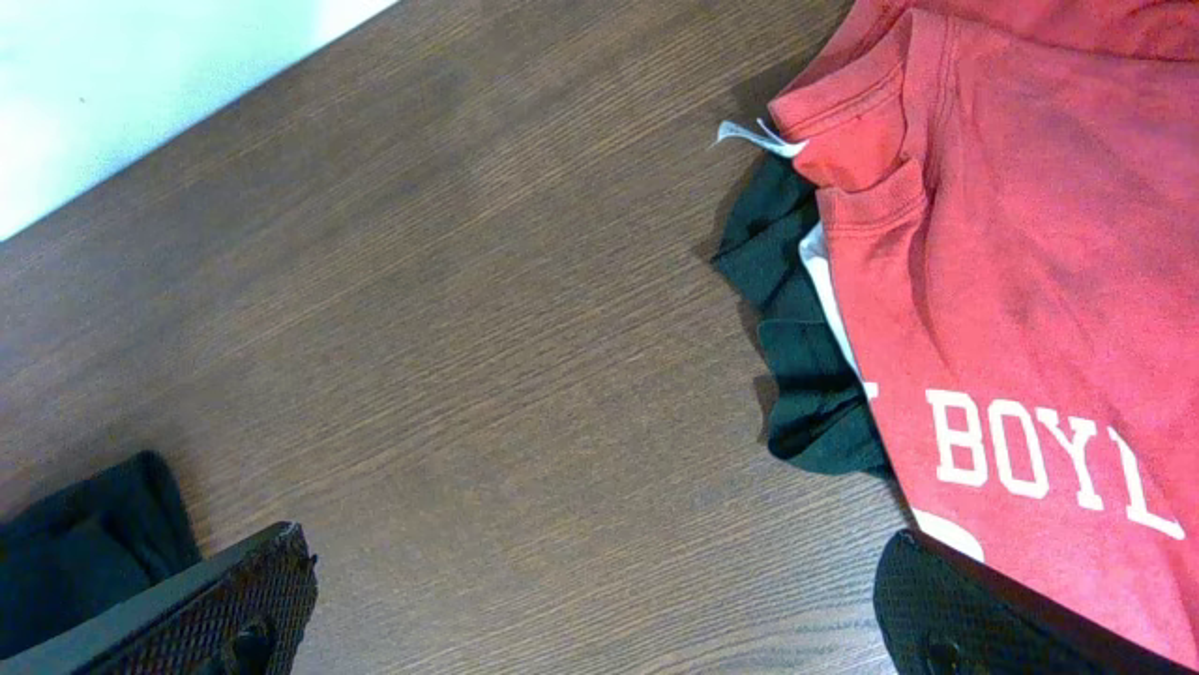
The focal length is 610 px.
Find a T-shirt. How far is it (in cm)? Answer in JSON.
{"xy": [997, 158], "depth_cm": 26.9}
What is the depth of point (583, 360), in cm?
32.4
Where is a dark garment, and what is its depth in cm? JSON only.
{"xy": [821, 434], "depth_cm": 28.8}
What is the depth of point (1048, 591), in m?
0.259
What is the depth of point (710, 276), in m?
0.314
